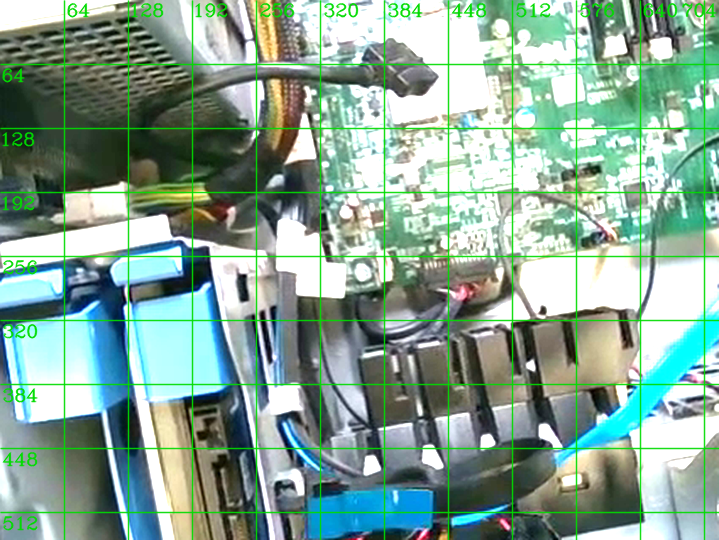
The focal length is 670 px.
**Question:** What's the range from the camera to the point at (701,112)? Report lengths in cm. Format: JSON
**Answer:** {"result_cm": 30.8}

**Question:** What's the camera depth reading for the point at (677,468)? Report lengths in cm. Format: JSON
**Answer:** {"result_cm": 22.0}

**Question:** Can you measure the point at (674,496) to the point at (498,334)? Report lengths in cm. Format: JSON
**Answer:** {"result_cm": 8.3}

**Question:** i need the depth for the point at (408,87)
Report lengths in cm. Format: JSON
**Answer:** {"result_cm": 23.8}

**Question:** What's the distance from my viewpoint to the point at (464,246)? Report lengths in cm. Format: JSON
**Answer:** {"result_cm": 31.1}

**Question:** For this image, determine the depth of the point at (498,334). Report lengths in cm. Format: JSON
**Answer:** {"result_cm": 23.7}

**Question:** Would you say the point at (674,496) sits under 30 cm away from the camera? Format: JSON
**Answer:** {"result": true}

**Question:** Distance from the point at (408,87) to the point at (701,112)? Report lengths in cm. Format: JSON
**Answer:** {"result_cm": 15.9}

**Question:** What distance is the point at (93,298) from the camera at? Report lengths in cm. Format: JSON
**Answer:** {"result_cm": 18.3}

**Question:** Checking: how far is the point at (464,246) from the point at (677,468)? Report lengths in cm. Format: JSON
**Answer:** {"result_cm": 13.3}

